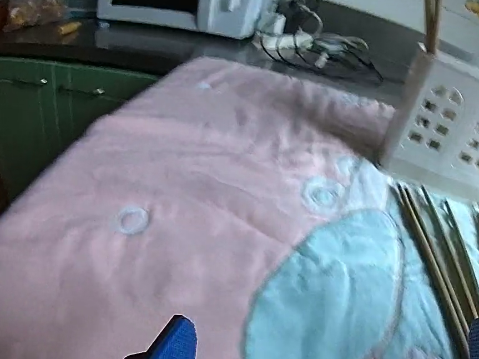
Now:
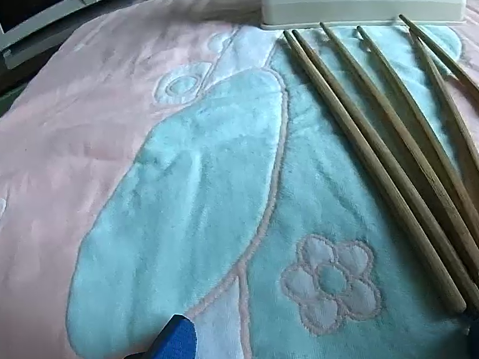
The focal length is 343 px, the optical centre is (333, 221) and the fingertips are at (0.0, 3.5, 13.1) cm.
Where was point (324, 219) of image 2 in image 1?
[422, 338]
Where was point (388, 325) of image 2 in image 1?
out of view
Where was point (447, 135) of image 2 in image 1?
out of view
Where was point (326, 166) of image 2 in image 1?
[425, 306]
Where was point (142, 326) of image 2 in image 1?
out of view
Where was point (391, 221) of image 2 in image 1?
[455, 351]
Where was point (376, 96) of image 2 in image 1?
[456, 265]
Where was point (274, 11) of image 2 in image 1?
[392, 161]
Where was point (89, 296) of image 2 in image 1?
[264, 341]
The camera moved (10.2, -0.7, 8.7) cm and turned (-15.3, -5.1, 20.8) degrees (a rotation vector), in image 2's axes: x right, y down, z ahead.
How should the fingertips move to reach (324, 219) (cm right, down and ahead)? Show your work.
Match in image 1: (422, 338)
Lens distortion: too large to triangulate
Depth by eye ≈ 14.4 cm
Right of the camera = (x − centre x) × depth / focal length = (324 − 333) × 14.4 / 343 = -0.4 cm
Down from the camera = (y − centre y) × depth / focal length = (219 − 221) × 14.4 / 343 = -0.1 cm
From the fingertips = (right, down, depth) − fingertips = (-0.4, -0.1, 14.4) − (0.0, 3.5, 13.1) = (-0.4, -3.6, 1.3) cm
Between the fingers? no
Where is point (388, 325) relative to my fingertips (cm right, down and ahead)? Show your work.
Match in image 1: out of view, so can't triangulate
Depth by eye ≈ 11.8 cm
Right of the camera ≈ 2.0 cm
Down from the camera ≈ 3.8 cm
From the fingertips = (right, down, depth) − fingertips = (2.0, 3.8, 11.8) − (0.0, 3.5, 13.1) = (2.0, 0.3, -1.3) cm
Between the fingers? yes
